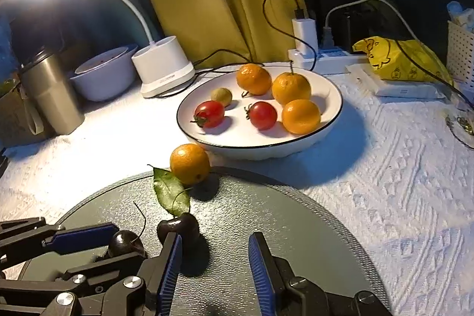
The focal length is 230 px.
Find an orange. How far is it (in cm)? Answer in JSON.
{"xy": [189, 163], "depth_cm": 18.2}
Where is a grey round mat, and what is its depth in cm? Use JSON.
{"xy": [312, 232], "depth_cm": 14.2}
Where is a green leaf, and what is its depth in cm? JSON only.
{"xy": [171, 191], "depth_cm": 19.8}
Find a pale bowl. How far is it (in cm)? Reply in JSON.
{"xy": [103, 74], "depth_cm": 35.4}
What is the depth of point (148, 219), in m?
0.18
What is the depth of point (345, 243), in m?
0.13
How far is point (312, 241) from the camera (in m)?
0.14
